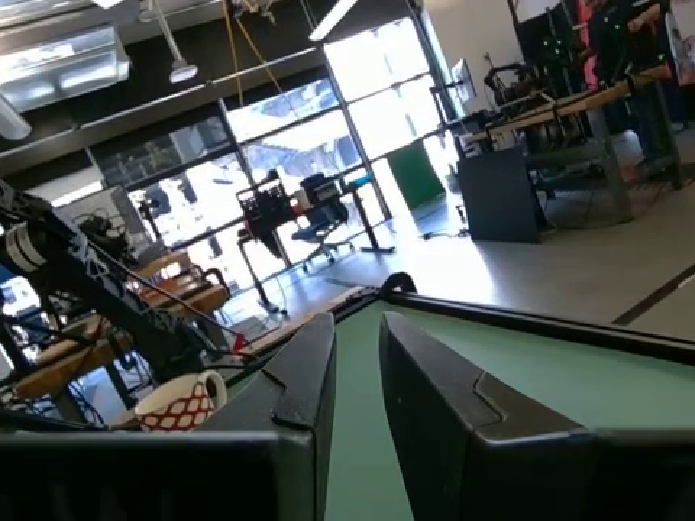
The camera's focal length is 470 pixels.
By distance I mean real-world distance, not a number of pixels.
The point at column 329, row 132 and the point at column 511, row 256 sit about 2.07 m from each other.
Comparing the point at column 468, row 330 with the point at column 422, row 475, the object at greater depth is the point at column 468, row 330.
The point at column 533, row 47 appears at a camera distance of 3.53 m.
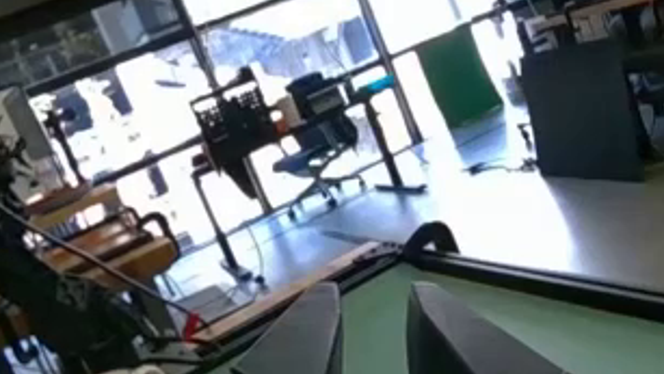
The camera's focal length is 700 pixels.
The point at column 457, row 78 and the point at column 111, row 117 sit about 1.89 m from each other.
Comparing the point at column 591, row 314 with the point at column 511, row 234, the object at greater depth is the point at column 511, row 234.
The point at column 457, row 78 appears at a camera distance of 3.58 m.
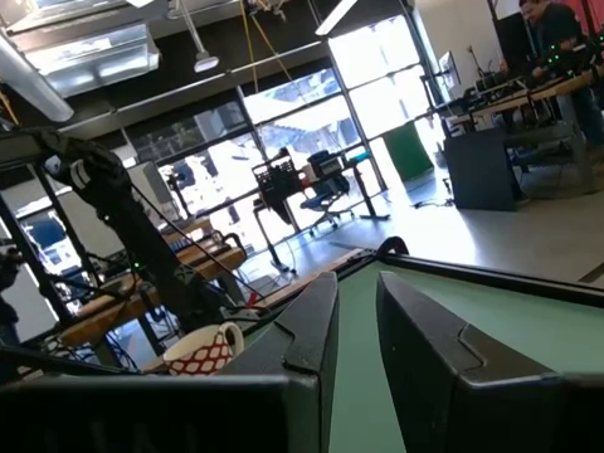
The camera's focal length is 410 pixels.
The point at column 483, row 315 and the point at column 286, row 252 sit about 3.57 m from each other.
The point at column 286, row 252 appears at a camera distance of 4.05 m.
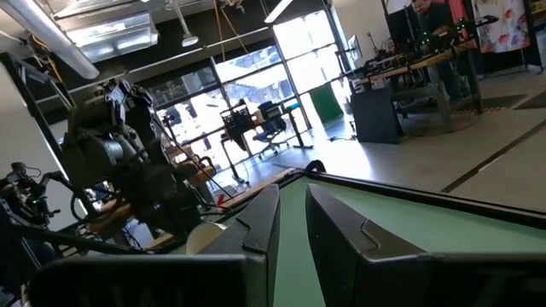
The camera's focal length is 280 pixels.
The point at column 316, row 101 and the point at column 287, row 208 sit about 3.01 m from each other.
The point at column 438, row 90 appears at a camera distance of 2.48 m.
